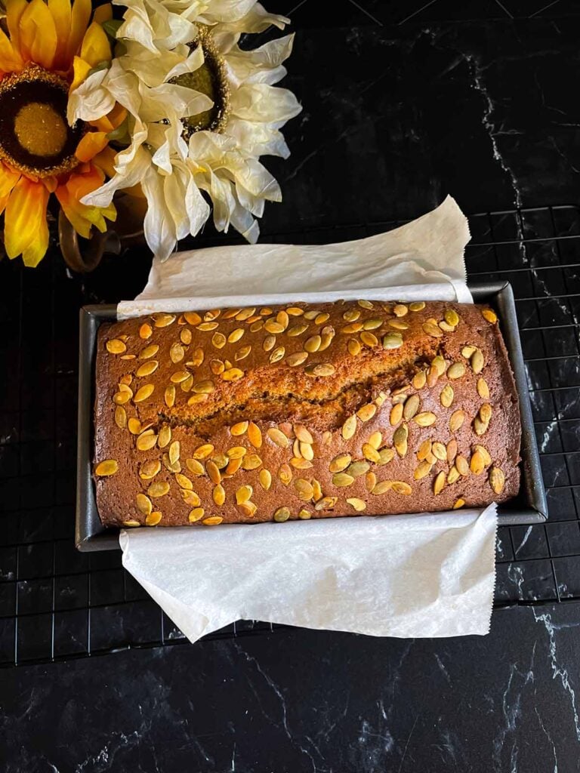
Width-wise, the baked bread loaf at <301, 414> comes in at 115 millimetres.
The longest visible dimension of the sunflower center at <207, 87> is 53 millimetres.
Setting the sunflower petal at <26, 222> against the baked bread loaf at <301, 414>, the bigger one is the baked bread loaf.
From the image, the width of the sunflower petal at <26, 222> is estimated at 21 millimetres.
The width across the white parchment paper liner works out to 204 millimetres.
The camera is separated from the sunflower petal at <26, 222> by 537 millimetres.
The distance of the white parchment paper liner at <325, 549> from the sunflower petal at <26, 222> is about 233 millimetres.
